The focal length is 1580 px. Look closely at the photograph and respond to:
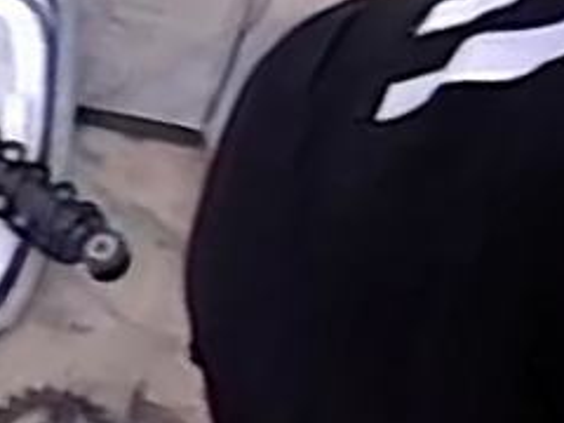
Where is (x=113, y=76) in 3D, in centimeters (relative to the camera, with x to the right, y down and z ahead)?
(-11.3, -9.1, 106.2)

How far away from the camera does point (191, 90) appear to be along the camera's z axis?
106.6cm

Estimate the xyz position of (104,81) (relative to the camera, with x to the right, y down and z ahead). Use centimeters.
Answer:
(-11.9, -8.8, 106.1)

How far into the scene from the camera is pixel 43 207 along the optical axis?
0.93 metres

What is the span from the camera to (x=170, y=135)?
1.06 metres

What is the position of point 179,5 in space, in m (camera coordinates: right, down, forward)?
(-0.071, -0.143, 1.095)

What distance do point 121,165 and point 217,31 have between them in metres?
0.12

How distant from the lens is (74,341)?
996 millimetres

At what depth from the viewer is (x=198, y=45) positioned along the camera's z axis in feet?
3.56

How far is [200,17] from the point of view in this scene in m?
1.10

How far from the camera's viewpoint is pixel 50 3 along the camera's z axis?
1075 mm

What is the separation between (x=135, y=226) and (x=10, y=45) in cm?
15.1

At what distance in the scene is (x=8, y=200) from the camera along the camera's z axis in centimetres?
94.7

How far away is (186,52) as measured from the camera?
1.08 meters
